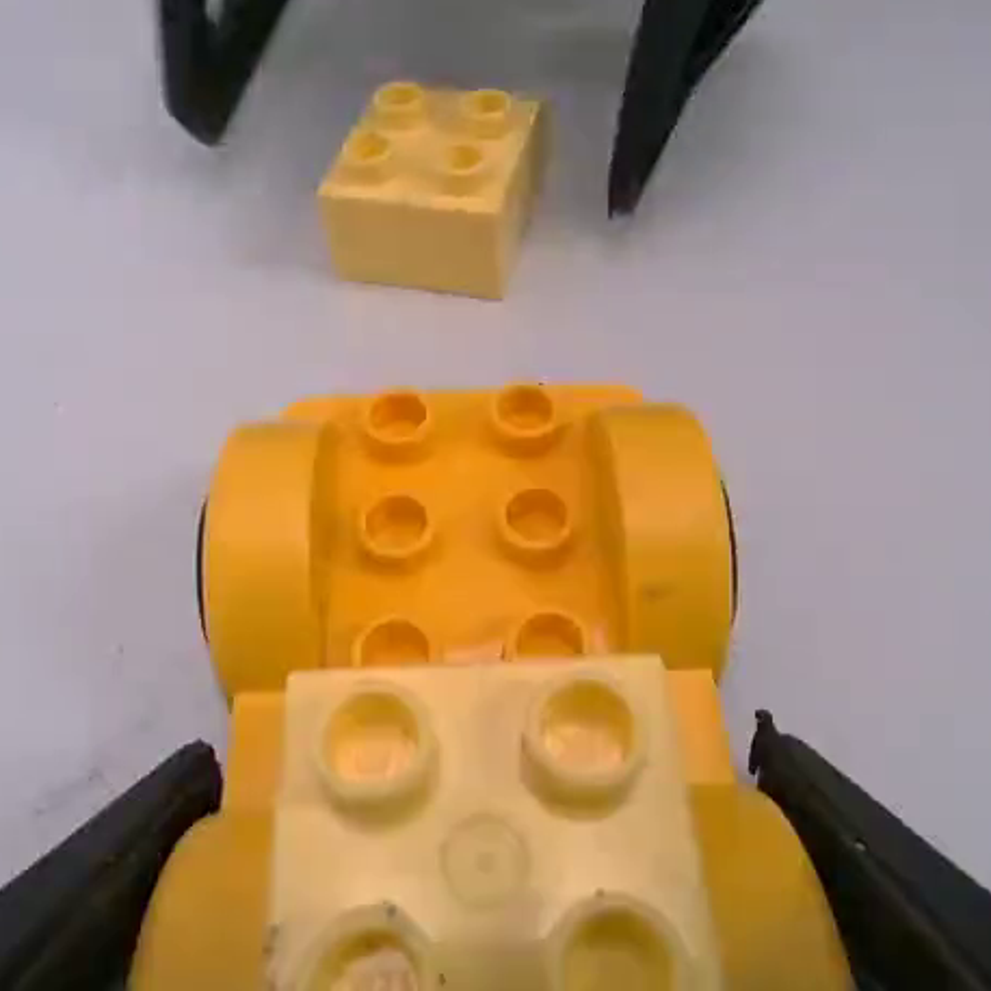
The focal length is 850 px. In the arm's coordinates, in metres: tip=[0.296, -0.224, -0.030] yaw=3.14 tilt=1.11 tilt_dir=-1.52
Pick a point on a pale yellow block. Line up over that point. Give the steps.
Pale yellow block: at (490, 821)
Spot straight below the gripper: (492, 786)
Error right in the image: about 0.003 m
Error up in the image: about -0.012 m
Image right, in the arm's axes = (cos(yaw), sin(yaw)) = (cos(3.14), sin(3.14)) = (-1.000, 0.002)
Image up, in the arm's axes = (-sin(yaw), cos(yaw)) = (-0.002, -1.000)
Move = error right * image right + error up * image up = 0.003 * (-1.000, 0.002) + (-0.012) * (-0.002, -1.000) = (-0.003, 0.012) m
Target = tip + move = (0.296, -0.224) + (-0.003, 0.012) = (0.293, -0.212) m
Distance to move = sqrt((-0.003)^2 + 0.012^2) = 0.012 m
Lined up before moving (within 0.02 m)? 0.012 < 0.02, so yes
